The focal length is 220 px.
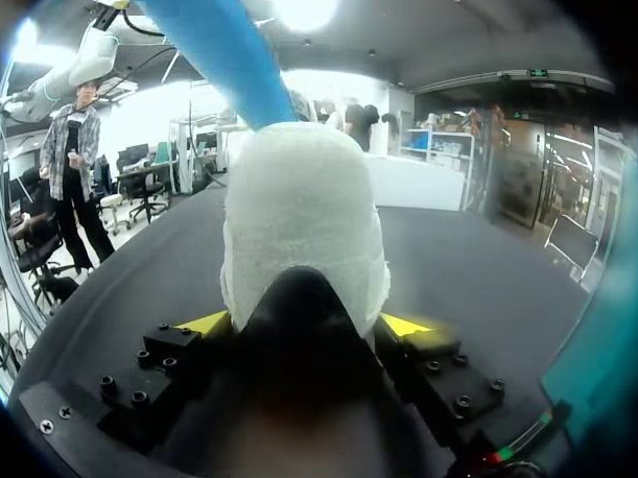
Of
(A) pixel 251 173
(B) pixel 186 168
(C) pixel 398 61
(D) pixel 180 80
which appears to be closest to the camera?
(A) pixel 251 173

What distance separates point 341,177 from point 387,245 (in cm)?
19.8

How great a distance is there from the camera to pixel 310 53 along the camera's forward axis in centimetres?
330.4

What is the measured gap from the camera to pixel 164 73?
2.556m

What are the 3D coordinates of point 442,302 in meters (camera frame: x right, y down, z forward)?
(0.108, 0.055, 0.165)

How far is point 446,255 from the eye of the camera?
0.249m

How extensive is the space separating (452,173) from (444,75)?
165.37 inches

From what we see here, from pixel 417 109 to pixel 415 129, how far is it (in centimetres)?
90.4

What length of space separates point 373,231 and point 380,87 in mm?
5316

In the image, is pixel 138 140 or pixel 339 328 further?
pixel 138 140

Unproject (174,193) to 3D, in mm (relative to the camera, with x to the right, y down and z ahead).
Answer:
(-1381, -440, 1767)

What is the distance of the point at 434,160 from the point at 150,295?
4210mm

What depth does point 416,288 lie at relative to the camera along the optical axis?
18.4 cm

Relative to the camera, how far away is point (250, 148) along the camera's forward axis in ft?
0.265

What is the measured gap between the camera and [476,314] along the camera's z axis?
14.6 cm

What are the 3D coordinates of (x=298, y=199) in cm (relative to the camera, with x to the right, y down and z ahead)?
(-0.8, -1.5, 8.2)

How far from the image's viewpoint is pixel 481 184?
8.511 ft

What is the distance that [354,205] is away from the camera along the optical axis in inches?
3.48

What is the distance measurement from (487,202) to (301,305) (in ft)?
12.120

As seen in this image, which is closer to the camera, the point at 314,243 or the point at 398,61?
the point at 314,243

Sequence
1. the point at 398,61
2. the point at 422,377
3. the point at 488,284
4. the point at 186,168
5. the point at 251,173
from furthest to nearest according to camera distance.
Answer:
the point at 398,61, the point at 186,168, the point at 488,284, the point at 251,173, the point at 422,377

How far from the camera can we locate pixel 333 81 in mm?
3742

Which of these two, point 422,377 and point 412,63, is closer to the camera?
point 422,377
